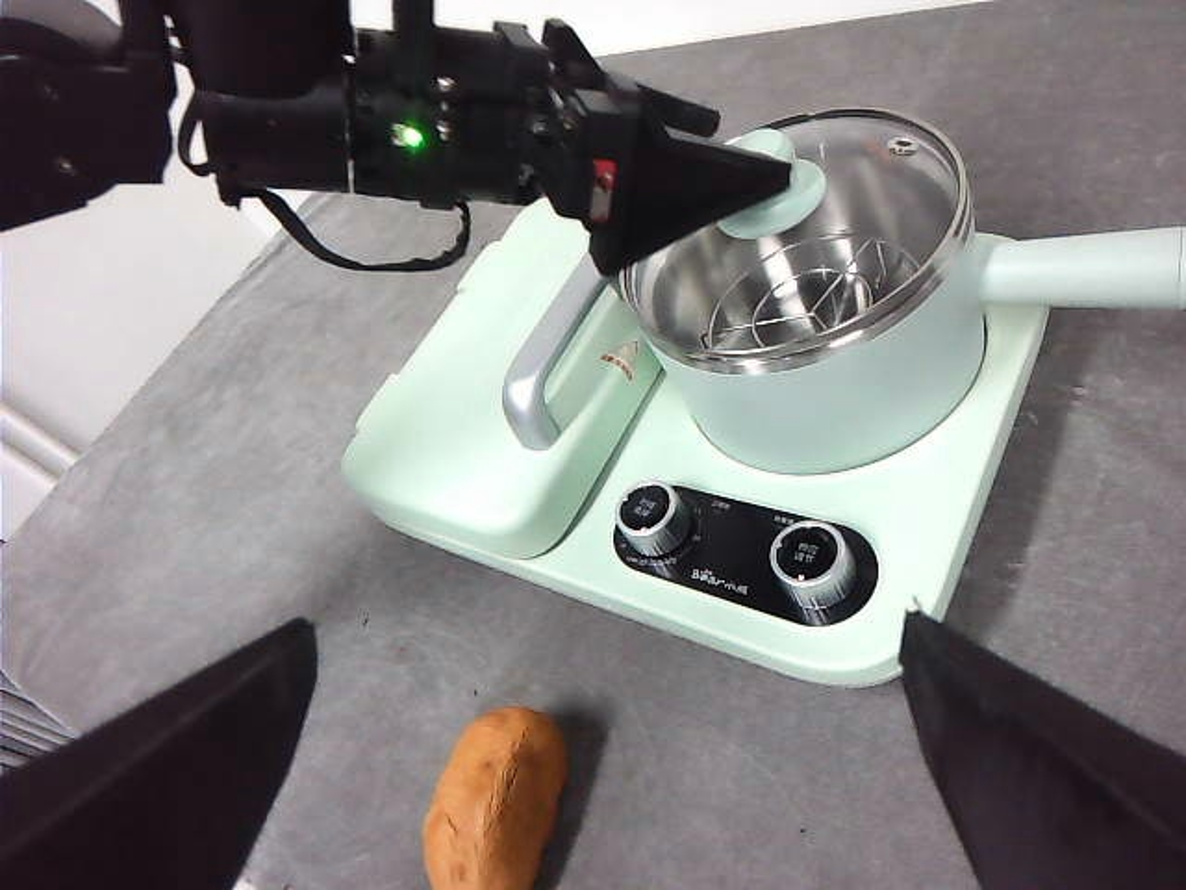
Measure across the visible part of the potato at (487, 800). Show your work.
True size ≈ 5.8 cm
Opposite edges: (437, 783), (552, 823)
Apparent size = √((552 − 437)² + (823 − 783)²) = 122 px
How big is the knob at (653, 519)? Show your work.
True size ≈ 3.6 cm
Opposite edges: (627, 493), (678, 544)
Apparent size = √((678 − 627)² + (544 − 493)²) = 72 px
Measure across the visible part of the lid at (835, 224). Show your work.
True size ≈ 14.8 cm
Opposite edges: (694, 365), (932, 129)
Apparent size = √((932 − 694)² + (365 − 129)²) = 335 px
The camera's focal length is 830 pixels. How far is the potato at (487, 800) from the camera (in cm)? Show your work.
Distance from the camera = focal length × true size ÷ apparent size = 830 × 5.8 ÷ 122 = 39.5 cm
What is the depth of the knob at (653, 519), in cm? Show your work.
Distance from the camera = focal length × true size ÷ apparent size = 830 × 3.6 ÷ 72 = 41.5 cm
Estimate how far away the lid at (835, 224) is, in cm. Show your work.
Distance from the camera = focal length × true size ÷ apparent size = 830 × 14.8 ÷ 335 = 36.7 cm
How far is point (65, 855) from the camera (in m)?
0.074
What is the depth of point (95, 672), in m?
0.629
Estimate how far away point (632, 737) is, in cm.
42.2
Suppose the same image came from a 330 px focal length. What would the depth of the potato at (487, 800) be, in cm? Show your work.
Distance from the camera = focal length × true size ÷ apparent size = 330 × 5.8 ÷ 122 = 15.7 cm
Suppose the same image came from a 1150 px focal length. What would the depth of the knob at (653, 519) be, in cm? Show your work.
Distance from the camera = focal length × true size ÷ apparent size = 1150 × 3.6 ÷ 72 = 57.5 cm
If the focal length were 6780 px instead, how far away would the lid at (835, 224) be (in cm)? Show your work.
Distance from the camera = focal length × true size ÷ apparent size = 6780 × 14.8 ÷ 335 = 299.5 cm
